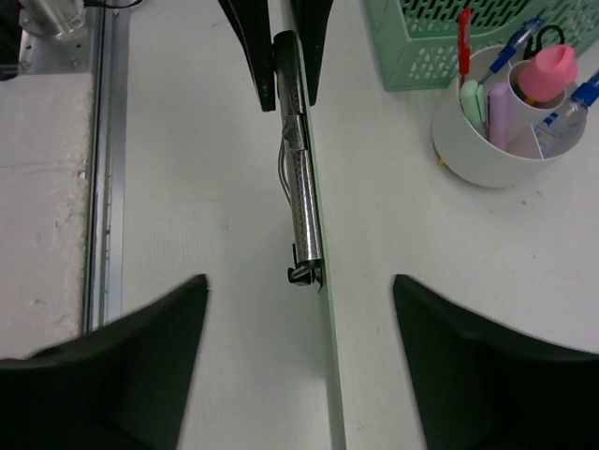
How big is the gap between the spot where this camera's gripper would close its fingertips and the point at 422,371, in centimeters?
5.5

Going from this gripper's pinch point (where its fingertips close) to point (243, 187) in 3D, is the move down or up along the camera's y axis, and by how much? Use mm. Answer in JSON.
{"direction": "up", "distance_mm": 72}

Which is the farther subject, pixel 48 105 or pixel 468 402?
pixel 48 105

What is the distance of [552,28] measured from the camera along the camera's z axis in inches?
15.38

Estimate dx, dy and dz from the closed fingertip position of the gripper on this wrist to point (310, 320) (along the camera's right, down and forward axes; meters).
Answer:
(0.008, 0.077, 0.251)

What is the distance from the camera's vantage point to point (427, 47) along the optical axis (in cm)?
43.2

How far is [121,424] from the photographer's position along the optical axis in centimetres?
8.5

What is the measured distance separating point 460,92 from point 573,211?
0.241 metres

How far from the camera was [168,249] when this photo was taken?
411 mm

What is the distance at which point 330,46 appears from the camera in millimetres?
515

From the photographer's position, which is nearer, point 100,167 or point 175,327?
point 175,327

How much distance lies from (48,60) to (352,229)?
1.440ft

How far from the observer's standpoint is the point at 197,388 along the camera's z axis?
0.371 meters

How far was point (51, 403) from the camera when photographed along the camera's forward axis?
0.204 feet

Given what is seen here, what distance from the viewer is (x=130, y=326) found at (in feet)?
0.307

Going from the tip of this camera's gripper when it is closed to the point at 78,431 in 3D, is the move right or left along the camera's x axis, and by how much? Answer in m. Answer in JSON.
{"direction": "left", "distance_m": 0.041}

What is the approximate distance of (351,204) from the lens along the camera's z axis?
1.458 feet

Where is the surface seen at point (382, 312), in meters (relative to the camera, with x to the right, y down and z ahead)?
(0.087, 0.094, 0.408)

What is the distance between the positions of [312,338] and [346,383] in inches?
2.27

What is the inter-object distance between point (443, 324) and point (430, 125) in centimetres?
43.9

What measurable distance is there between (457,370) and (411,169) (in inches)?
15.71

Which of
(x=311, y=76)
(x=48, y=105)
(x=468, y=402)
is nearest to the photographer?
(x=468, y=402)

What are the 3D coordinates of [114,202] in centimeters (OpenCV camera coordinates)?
(-22.0, -2.9, 42.4)

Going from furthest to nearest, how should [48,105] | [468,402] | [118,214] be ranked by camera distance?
[48,105] → [118,214] → [468,402]

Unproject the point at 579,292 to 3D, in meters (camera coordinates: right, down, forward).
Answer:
(0.328, 0.076, 0.433)

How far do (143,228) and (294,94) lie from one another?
0.336 meters

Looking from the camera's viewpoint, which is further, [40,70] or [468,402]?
[40,70]
